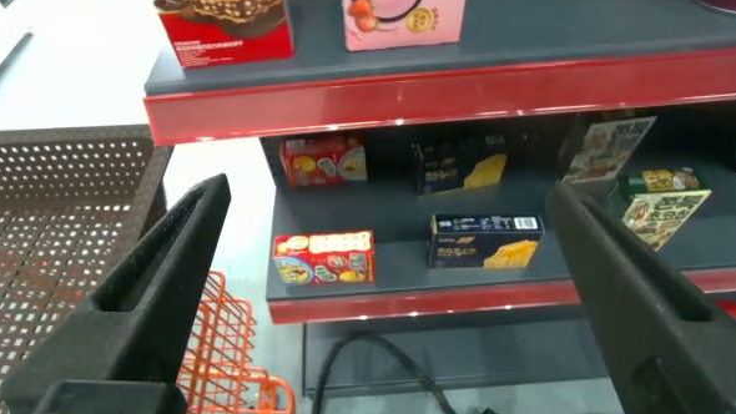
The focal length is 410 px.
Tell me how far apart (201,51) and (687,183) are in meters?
0.636

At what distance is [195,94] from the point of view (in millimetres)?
315

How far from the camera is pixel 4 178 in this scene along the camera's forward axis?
0.412 metres

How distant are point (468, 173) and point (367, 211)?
0.653 feet

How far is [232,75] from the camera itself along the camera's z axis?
1.057ft

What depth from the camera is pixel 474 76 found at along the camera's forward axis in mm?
314

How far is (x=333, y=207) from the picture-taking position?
0.766m

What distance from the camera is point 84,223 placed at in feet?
1.343

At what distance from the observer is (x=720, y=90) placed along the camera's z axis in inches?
12.98

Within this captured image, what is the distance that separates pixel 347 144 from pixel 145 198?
0.463m

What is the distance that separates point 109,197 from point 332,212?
1.311ft

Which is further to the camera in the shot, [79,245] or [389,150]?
[389,150]

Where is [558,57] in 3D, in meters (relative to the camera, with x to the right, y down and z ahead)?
(0.147, -0.116, 0.318)

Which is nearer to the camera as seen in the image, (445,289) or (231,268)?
(445,289)

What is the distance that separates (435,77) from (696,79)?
207 mm

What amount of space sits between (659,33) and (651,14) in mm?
39

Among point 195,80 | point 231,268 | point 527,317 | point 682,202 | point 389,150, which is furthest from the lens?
point 231,268

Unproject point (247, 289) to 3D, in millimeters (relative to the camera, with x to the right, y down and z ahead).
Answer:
(-372, 255, 1224)

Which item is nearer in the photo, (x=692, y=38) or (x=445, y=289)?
(x=692, y=38)

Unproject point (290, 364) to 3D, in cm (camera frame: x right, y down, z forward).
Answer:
(-21.5, 43.3, 108.8)

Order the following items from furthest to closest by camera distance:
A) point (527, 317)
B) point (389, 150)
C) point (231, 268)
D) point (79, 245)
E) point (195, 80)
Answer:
point (231, 268)
point (527, 317)
point (389, 150)
point (79, 245)
point (195, 80)

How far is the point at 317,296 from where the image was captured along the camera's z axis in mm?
695

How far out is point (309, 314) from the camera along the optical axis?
72.6 centimetres
